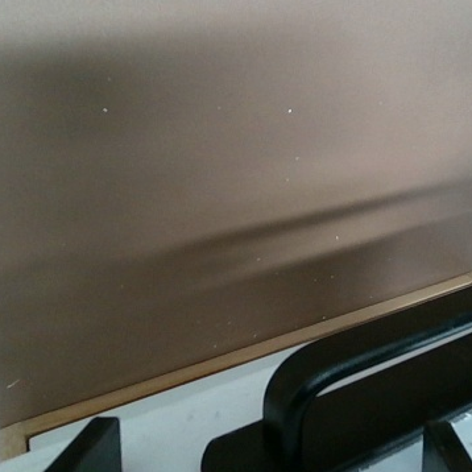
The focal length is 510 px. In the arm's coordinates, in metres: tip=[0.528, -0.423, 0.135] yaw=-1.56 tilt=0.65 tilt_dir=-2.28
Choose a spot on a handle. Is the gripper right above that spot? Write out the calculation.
Handle: pixel (346, 354)
Spot straight below the gripper: (272, 430)
Gap right in the image: about 0.024 m
Gap up in the image: about 0.025 m
Image right, in the arm's axes = (cos(yaw), sin(yaw)) = (cos(-1.56), sin(-1.56)) = (0.011, -1.000)
Image up, in the arm's axes = (-sin(yaw), cos(yaw)) = (1.000, 0.011)
Move = gap right * image right + gap up * image up = 0.024 * (0.011, -1.000) + 0.025 * (1.000, 0.011) = (0.025, -0.024) m
New position = tip + move = (0.528, -0.423) + (0.025, -0.024) = (0.553, -0.447) m
Length of the move = sqrt(0.025^2 + (-0.024)^2) = 0.035 m
Lined up (within 0.02 m)? 0.035 >= 0.02, so no
